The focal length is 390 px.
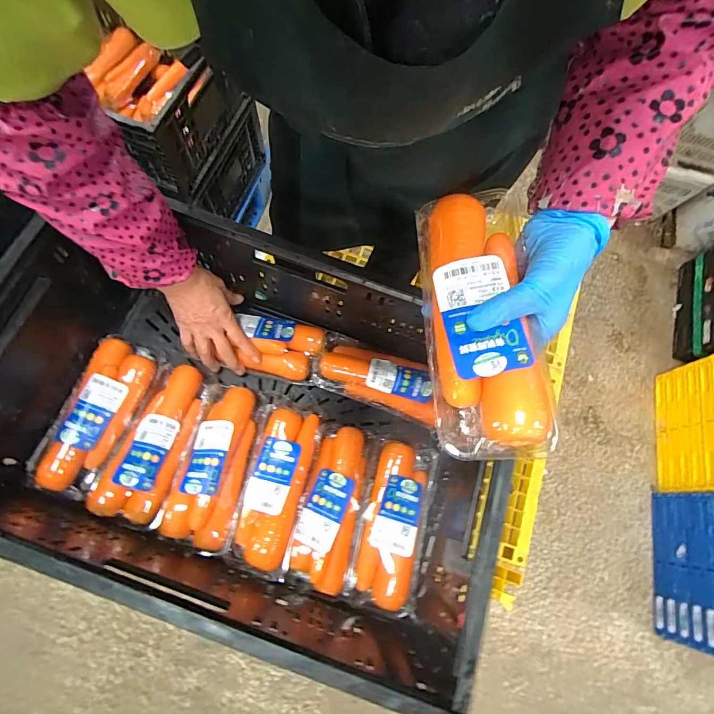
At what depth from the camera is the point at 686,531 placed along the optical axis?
1.09 m

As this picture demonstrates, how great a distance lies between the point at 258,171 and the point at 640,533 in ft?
5.51

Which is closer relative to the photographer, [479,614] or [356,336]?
[479,614]

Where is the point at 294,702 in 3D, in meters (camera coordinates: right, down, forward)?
(-0.166, 0.910, 1.024)

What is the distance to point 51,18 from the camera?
22.5 cm

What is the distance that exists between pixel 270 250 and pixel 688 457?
53.12 inches

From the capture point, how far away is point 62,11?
0.738 feet

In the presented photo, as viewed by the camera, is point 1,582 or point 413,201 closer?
point 413,201

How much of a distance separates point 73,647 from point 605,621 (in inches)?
58.39

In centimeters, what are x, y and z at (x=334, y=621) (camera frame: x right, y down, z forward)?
(-2.8, 33.3, 49.1)

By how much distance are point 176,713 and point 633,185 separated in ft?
4.76

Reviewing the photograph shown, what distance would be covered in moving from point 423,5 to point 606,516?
1433mm

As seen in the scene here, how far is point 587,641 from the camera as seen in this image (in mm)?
1099

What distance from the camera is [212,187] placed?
1088 millimetres

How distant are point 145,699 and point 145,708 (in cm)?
1.9

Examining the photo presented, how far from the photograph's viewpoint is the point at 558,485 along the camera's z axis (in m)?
1.24

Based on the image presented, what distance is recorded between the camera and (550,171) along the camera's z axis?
336mm

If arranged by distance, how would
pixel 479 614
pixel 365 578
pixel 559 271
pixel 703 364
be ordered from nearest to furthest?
1. pixel 559 271
2. pixel 479 614
3. pixel 365 578
4. pixel 703 364

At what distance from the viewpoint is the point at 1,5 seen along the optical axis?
0.21 meters

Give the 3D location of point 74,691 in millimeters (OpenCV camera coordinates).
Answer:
(-749, 886, 1030)

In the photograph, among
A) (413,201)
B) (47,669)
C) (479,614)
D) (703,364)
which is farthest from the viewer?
(703,364)

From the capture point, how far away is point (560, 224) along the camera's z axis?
0.31m
